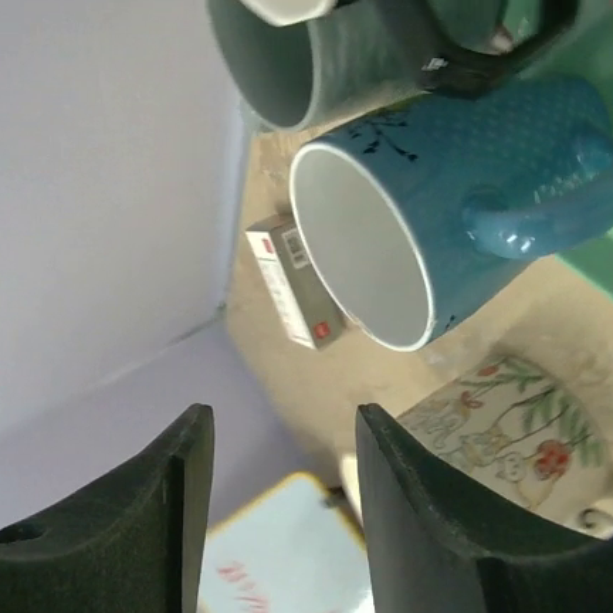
1. If a wipe transition reveals the image starting from the right edge, is the gripper revealed before or after the cream flowered mug at (x=503, y=424)?
after
2. Which thirds line would the cream flowered mug at (x=503, y=424) have to cross the centre of the frame to reach: right or left?
left
3. If depth is the z coordinate along the optical axis, pointing away from the lens, is the depth of the cream flowered mug at (x=503, y=424) higher than that of the blue mug at (x=453, y=188)?
yes
4. If the image were mistakenly rotated 180 degrees, which side of centre would the blue mug at (x=453, y=188) land on, left or right?
left
5. Suppose a sound pulse were emitted from the camera. Which would it hit sooner, the blue mug at (x=453, y=188) or the cream flowered mug at (x=503, y=424)?
the blue mug
6. To slide the blue mug at (x=453, y=188) toward the centre of the photo, which side of it should I push, left or right?
right
